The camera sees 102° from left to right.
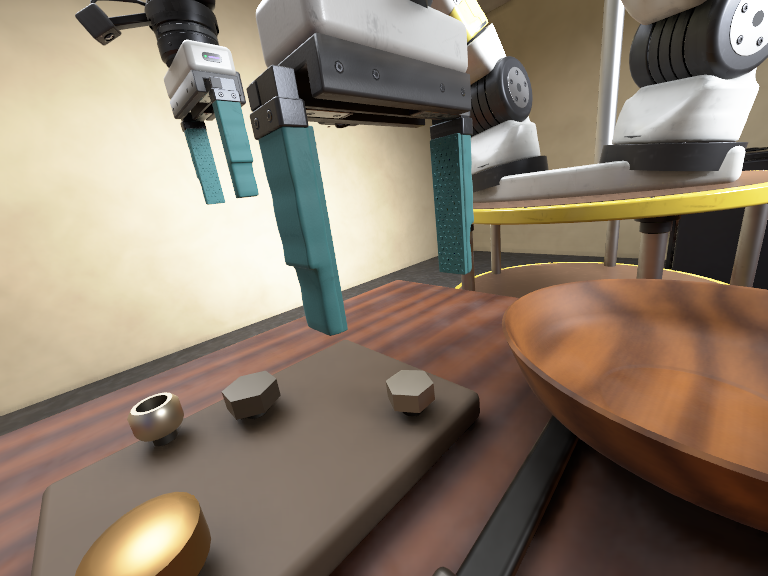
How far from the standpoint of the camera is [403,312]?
1.628 ft

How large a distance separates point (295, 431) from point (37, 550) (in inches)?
5.55

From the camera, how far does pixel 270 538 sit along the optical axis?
15.8 cm

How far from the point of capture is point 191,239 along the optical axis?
233.8 cm

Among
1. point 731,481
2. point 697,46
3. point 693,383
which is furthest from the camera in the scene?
point 697,46

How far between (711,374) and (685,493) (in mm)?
176

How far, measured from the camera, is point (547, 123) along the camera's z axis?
11.070ft

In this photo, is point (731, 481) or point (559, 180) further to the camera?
point (559, 180)

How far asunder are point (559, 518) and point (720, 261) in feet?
9.067

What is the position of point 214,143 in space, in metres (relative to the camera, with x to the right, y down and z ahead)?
(-1.278, -1.089, 2.362)

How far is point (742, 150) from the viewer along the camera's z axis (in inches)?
16.10

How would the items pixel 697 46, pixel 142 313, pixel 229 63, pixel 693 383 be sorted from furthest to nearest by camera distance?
1. pixel 142 313
2. pixel 697 46
3. pixel 229 63
4. pixel 693 383

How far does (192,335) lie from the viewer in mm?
2424

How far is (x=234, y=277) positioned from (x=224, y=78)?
250.1 cm

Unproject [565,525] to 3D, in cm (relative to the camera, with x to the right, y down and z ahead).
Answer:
(9.9, 12.9, 17.0)

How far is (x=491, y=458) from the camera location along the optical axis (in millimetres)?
217

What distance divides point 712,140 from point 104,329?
2.847m

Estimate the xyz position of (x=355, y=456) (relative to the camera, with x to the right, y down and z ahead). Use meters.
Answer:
(-0.018, 0.108, 0.202)

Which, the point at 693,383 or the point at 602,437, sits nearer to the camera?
the point at 602,437

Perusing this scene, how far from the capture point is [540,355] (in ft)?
0.909

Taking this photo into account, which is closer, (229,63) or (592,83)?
(229,63)

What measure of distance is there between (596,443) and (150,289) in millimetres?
2690

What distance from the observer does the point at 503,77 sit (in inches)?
22.59
